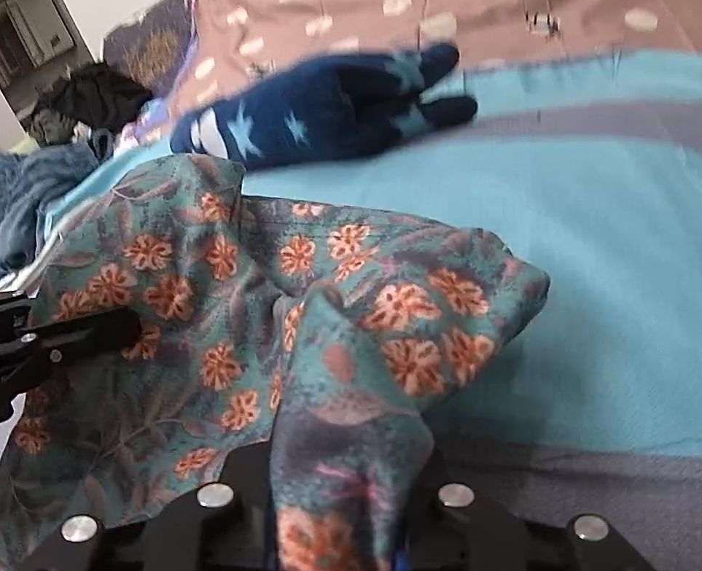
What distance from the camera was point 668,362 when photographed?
5.92 inches

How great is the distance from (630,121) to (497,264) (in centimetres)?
29.5

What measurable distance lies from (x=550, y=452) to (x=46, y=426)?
21.1 centimetres

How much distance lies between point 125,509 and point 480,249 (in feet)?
0.558

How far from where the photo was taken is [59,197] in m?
0.913

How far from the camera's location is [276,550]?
0.070 m

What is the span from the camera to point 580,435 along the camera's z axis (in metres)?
0.143

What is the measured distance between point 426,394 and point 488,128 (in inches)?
12.67

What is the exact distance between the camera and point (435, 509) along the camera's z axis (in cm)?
7.5

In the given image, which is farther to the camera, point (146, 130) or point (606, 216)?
point (146, 130)

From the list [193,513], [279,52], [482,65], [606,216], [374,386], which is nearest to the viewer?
[193,513]

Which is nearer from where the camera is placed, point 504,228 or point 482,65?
point 504,228

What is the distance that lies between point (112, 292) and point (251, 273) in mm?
61

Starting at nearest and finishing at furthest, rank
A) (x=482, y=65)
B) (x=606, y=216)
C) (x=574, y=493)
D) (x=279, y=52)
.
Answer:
1. (x=574, y=493)
2. (x=606, y=216)
3. (x=482, y=65)
4. (x=279, y=52)

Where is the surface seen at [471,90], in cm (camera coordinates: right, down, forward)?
(18.1, -29.0, 60.7)

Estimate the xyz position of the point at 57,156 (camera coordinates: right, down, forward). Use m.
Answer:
(-0.761, -0.343, 0.953)

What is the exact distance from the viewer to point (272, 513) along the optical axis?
0.250 ft

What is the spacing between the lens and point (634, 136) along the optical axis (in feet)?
0.955

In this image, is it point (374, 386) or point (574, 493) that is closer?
point (374, 386)

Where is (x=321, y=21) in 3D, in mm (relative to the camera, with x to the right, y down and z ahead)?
(-65, -627, 932)

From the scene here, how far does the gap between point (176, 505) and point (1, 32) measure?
170.90 inches

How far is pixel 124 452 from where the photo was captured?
16.8 cm

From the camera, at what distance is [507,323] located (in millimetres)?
131
